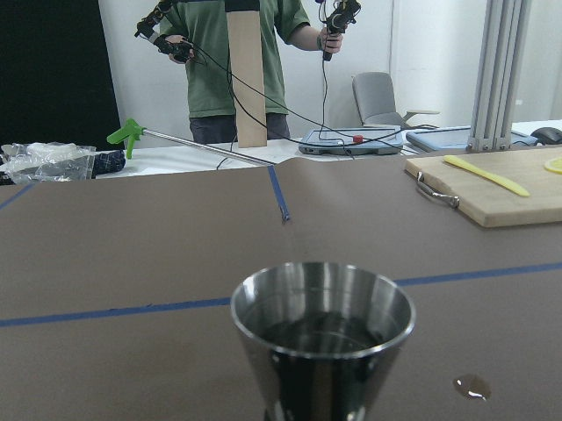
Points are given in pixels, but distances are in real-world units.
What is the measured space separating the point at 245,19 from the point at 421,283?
1050mm

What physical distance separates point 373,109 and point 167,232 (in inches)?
84.55

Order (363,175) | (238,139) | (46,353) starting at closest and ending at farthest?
(46,353) → (363,175) → (238,139)

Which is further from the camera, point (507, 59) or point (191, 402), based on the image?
point (507, 59)

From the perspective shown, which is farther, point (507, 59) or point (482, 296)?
point (507, 59)

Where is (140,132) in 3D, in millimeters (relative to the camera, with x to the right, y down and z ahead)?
(-412, -234, 1192)

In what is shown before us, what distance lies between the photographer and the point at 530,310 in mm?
313

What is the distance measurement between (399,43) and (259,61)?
64.19 inches

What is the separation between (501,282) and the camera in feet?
1.150

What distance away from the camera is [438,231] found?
17.64 inches

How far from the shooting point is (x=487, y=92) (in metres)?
0.677

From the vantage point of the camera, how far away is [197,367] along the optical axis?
0.274 metres

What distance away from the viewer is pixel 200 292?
1.177ft

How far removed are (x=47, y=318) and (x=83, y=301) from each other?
0.030 m

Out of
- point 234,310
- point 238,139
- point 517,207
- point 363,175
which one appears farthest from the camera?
point 238,139

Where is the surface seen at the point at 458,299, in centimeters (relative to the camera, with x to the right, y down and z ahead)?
(14.4, 7.0, 33.1)

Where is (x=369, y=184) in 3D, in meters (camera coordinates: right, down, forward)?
(0.130, -0.042, 0.605)

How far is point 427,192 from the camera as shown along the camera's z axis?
21.64 inches

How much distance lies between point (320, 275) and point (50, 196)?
55.8cm

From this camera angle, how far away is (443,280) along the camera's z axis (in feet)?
1.175

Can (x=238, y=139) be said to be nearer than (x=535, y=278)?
No

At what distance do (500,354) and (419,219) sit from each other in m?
0.226

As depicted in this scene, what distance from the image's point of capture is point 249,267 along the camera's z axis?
395 millimetres
